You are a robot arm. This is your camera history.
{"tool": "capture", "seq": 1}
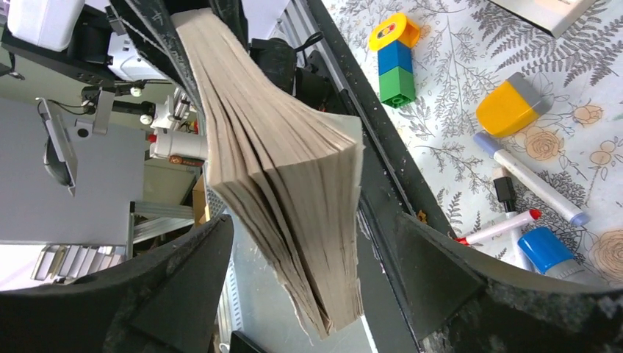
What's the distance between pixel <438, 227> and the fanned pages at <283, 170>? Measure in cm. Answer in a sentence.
I'd say 32.2 cm.
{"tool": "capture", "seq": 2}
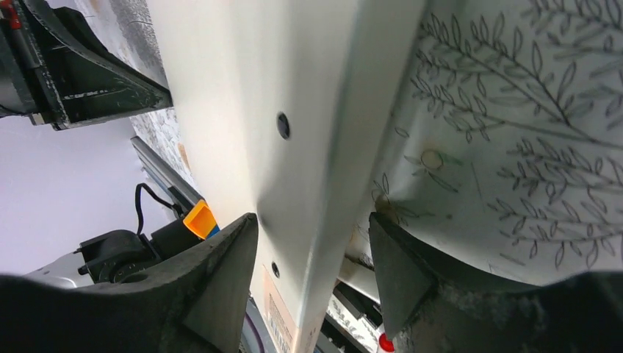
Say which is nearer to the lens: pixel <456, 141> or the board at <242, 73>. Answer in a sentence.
The closer one is pixel <456, 141>.
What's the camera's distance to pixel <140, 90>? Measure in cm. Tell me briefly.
Roughly 27.5 cm from the viewpoint.
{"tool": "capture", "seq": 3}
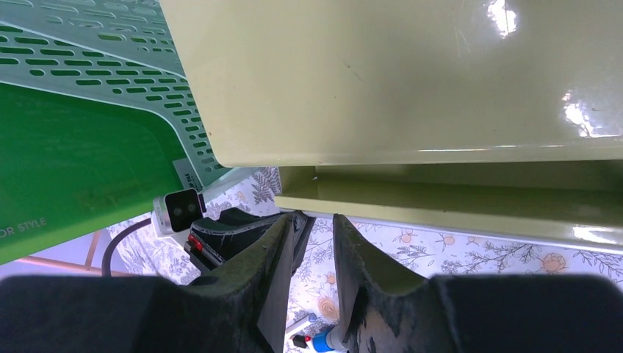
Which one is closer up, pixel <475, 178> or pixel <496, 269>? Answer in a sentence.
It's pixel <475, 178>.
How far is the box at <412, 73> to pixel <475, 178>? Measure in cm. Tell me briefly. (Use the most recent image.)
approx 12.9 cm
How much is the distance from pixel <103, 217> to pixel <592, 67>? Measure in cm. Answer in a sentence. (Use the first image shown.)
The distance is about 244.3 cm.
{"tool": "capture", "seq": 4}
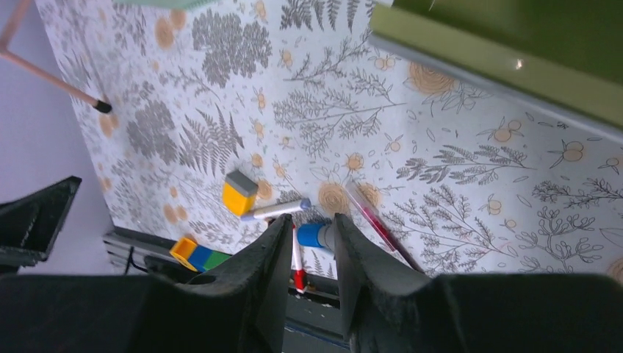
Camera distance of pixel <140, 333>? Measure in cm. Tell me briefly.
3.0 cm, roughly.
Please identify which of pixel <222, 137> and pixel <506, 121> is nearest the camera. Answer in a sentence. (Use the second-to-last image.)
The closer one is pixel <506, 121>.
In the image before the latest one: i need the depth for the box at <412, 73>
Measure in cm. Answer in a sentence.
That's 15.9 cm.
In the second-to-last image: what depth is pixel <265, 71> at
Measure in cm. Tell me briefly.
20.8 cm or so.
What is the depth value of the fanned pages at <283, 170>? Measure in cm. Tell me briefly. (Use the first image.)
9.4 cm from the camera.
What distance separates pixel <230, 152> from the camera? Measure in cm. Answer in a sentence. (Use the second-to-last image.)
I'd estimate 24.9 cm.
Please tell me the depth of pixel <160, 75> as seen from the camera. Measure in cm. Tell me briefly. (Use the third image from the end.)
About 30.2 cm.
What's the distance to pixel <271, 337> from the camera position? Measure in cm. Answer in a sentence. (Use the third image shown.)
Pixel <271, 337> sits about 8.1 cm away.
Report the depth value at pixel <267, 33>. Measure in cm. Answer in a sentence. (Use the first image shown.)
That's 77.1 cm.
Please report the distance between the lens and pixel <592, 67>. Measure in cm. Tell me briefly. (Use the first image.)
Depth: 26.9 cm.
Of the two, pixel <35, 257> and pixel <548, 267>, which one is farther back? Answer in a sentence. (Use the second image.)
Pixel <35, 257> is the more distant one.
